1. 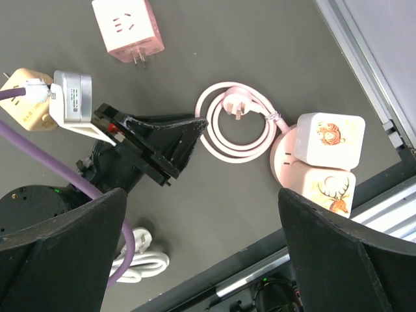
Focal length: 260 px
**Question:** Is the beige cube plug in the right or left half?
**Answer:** right

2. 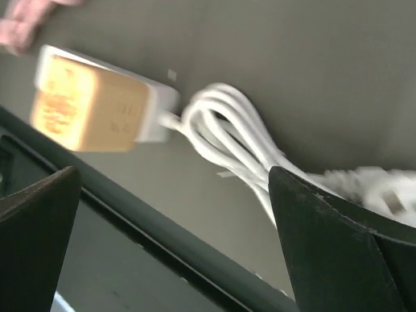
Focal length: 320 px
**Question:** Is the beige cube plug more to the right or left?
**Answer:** left

